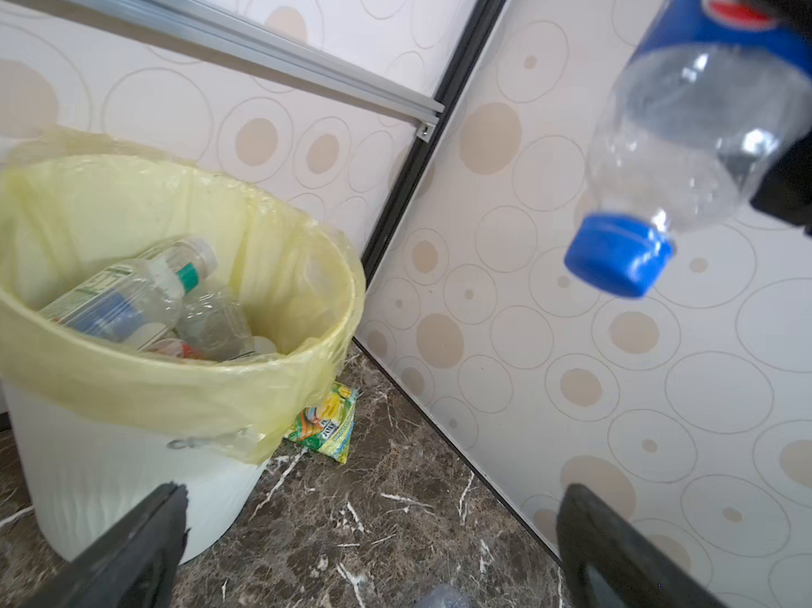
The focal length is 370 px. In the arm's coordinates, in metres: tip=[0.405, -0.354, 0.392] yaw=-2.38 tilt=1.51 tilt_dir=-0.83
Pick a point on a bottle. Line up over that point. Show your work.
Bottle: at (721, 88)
Where the gripper would land: below the picture
Error right in the picture ≈ 0.068 m
Error up in the picture ≈ 0.074 m
Picture right, in the arm's axes = (cos(yaw), sin(yaw)) = (cos(-2.38), sin(-2.38)) = (-0.724, -0.690)
Picture up, in the arm's axes = (-sin(yaw), cos(yaw)) = (0.690, -0.724)
Move = error right * picture right + error up * picture up = 0.068 * (-0.724, -0.690) + 0.074 * (0.690, -0.724) = (0.002, -0.100) m
Goal = tip + move = (0.405, -0.354) + (0.002, -0.100) = (0.407, -0.454) m
Length of the move = sqrt(0.002^2 + (-0.100)^2) = 0.100 m
Already lined up (within 0.02 m)? 0.100 >= 0.02, so no
